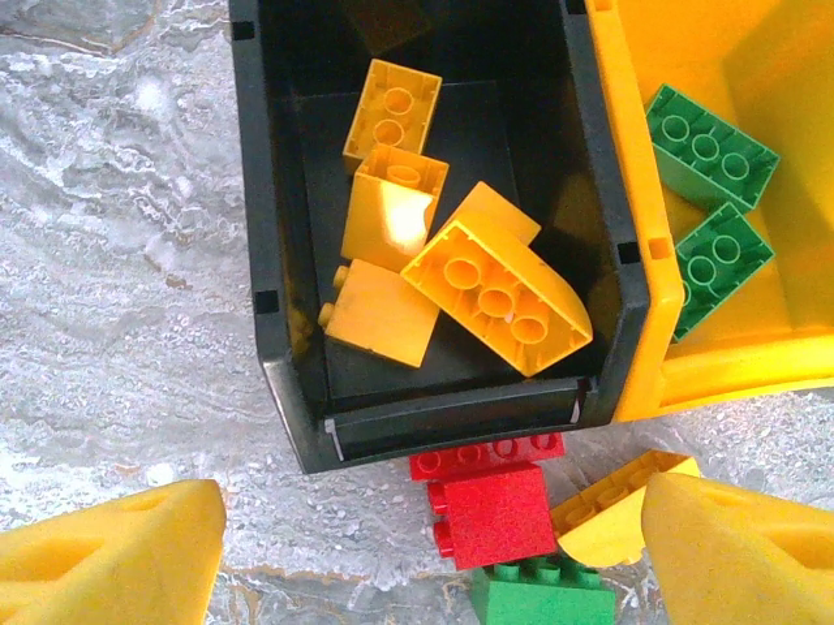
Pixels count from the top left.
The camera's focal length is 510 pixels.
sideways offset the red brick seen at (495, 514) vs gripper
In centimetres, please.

right by 2.5 centimetres

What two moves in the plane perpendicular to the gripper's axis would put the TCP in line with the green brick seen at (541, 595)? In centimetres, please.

right by 4.1 centimetres and down by 10.3 centimetres

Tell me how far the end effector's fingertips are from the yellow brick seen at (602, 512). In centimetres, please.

12.8 centimetres

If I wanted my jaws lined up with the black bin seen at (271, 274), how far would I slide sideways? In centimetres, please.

left by 4.7 centimetres

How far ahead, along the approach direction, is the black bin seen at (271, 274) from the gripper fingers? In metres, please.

0.071 metres

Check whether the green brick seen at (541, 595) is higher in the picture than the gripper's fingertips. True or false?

false

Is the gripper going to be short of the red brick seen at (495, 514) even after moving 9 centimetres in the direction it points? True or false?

false

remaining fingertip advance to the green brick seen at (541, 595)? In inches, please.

2.2 inches

